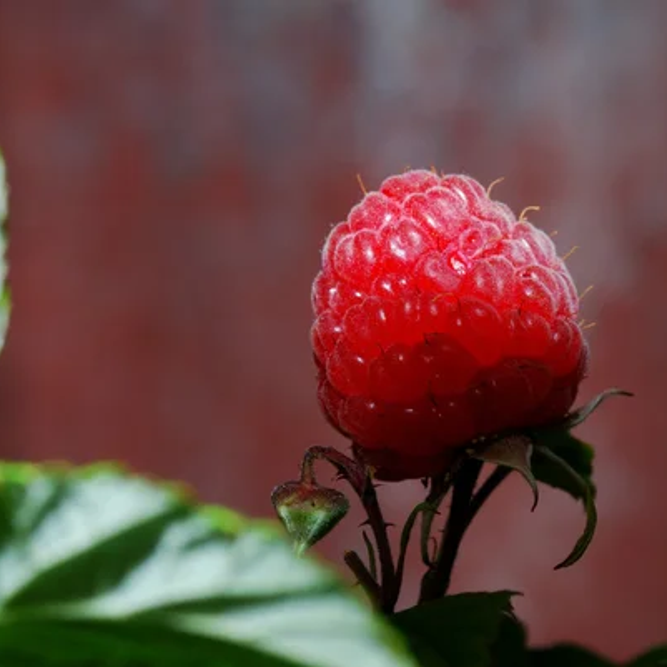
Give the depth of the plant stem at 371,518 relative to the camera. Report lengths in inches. Roughly 4.2 in
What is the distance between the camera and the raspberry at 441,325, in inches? Roughly 4.5 in
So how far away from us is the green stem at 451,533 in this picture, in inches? Roughly 4.4 in
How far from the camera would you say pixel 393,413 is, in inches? Roughly 4.4 in
